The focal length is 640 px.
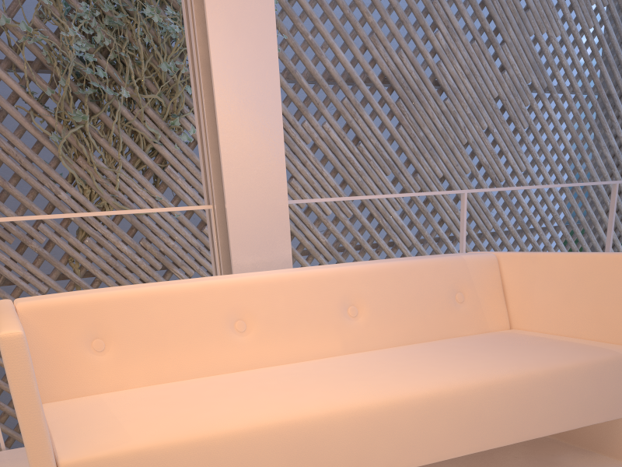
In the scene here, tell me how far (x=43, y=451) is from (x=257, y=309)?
21.3 inches

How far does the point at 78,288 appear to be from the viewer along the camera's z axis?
2.91 meters

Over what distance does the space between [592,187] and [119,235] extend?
11.1 feet

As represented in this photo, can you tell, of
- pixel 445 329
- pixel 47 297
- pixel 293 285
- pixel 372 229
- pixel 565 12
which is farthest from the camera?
pixel 565 12

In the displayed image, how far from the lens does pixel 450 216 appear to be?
3.99 metres

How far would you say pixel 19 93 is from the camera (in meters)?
2.83

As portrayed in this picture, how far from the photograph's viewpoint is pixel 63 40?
9.73 ft

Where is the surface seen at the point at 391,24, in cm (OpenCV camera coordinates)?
(39, -93, 376)

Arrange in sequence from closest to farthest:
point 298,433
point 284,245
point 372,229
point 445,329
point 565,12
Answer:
1. point 298,433
2. point 445,329
3. point 284,245
4. point 372,229
5. point 565,12

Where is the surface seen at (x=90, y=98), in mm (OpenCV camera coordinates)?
(-887, -499, 2974)

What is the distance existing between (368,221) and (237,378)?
8.97ft

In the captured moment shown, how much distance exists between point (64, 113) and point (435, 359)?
229cm

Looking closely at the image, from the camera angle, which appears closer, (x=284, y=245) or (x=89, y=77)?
(x=284, y=245)

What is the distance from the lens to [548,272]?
4.20 ft

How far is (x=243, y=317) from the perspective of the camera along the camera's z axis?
45.1 inches

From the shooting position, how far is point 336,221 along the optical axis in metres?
3.65

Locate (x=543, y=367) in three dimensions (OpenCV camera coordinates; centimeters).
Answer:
(36, 19, 98)

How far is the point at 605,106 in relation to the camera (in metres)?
4.66

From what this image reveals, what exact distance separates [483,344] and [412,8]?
2959 millimetres

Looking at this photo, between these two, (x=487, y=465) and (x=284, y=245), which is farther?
(x=284, y=245)

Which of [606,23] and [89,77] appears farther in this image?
[606,23]

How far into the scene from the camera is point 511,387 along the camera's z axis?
3.09 feet

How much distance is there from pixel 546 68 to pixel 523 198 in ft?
2.33
